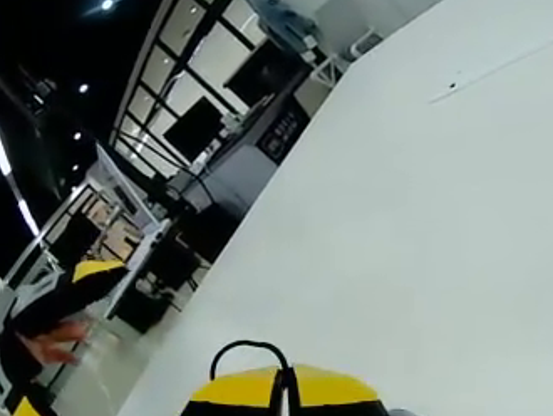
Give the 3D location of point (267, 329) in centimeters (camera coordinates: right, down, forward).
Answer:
(-1.0, 13.0, 36.5)

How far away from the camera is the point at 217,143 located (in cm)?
281.9

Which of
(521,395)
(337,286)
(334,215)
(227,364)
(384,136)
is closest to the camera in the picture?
(521,395)

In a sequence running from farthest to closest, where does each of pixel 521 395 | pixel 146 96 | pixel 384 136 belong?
pixel 146 96, pixel 384 136, pixel 521 395

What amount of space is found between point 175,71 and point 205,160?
211.7 centimetres

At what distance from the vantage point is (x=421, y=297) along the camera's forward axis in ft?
0.76

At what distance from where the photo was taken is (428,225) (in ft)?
0.92

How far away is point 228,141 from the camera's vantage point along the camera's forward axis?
2560 mm

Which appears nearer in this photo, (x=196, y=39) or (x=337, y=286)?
(x=337, y=286)

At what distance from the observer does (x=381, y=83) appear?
2.244 feet

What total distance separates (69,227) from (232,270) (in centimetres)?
340.5

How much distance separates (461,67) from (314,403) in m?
0.50

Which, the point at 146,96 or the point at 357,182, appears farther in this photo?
the point at 146,96

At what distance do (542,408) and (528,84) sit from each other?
305 millimetres

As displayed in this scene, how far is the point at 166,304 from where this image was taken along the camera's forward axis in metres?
3.83

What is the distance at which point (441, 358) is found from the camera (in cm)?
18.2

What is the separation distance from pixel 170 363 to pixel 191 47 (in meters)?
4.08

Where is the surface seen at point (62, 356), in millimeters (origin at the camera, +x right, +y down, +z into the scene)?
(-195, 138, 263)

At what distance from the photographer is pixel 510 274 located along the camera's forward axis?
0.595 feet

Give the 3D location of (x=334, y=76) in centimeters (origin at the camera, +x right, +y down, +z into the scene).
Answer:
(42.8, -96.9, 247.1)

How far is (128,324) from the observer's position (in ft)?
11.98

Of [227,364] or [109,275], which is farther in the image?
[227,364]

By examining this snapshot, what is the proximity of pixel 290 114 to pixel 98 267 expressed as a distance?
228.0cm
